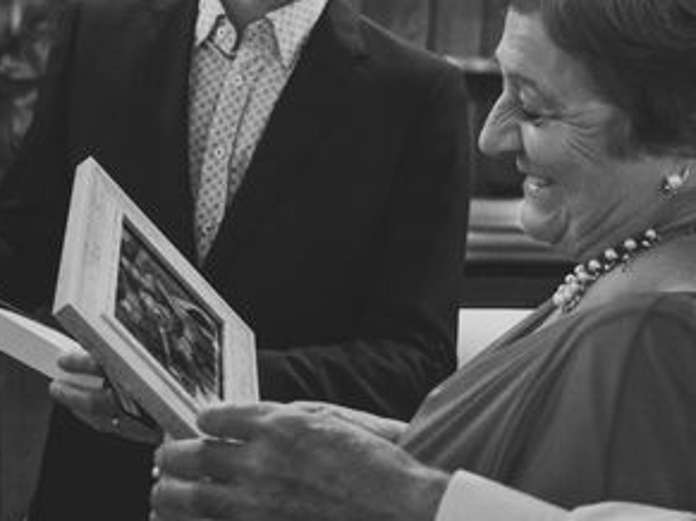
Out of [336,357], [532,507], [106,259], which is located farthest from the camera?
[336,357]

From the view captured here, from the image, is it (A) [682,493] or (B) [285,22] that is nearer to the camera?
(A) [682,493]

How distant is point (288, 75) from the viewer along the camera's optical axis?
76.7 inches

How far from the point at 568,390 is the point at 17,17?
16.1 ft

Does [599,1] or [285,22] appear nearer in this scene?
[599,1]

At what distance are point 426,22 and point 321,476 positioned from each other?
5640mm

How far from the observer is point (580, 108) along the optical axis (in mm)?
1182

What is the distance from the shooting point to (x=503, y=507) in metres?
1.03

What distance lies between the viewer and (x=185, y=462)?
3.75 ft

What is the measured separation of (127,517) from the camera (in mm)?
1894

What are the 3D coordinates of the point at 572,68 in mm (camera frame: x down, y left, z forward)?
(-157, -183, 1174)

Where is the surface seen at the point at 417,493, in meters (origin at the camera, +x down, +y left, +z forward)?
(0.17, -0.05, 1.06)

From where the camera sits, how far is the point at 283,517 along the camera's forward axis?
1.09 meters

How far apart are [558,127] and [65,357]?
561mm

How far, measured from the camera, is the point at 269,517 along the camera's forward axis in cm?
110

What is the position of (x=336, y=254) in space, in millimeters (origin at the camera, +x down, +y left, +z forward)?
(-8, 15, 1893)

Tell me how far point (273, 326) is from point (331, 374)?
0.13m

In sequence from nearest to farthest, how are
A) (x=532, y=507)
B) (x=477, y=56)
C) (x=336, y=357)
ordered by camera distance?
(x=532, y=507), (x=336, y=357), (x=477, y=56)

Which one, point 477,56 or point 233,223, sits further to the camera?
point 477,56

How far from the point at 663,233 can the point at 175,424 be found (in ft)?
1.42

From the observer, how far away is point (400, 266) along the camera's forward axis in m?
1.92

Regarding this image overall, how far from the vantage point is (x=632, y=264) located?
121 cm

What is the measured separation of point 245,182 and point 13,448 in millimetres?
950
